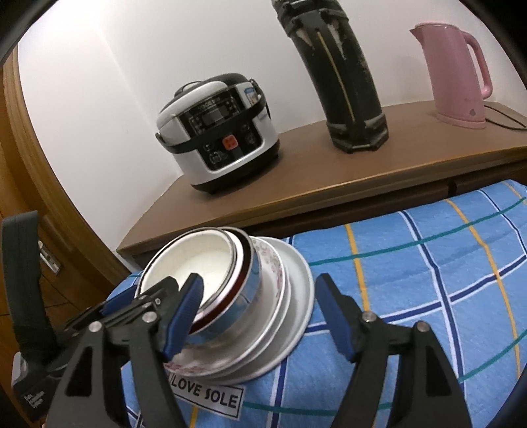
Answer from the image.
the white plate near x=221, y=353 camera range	140 mm
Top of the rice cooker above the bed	230 mm
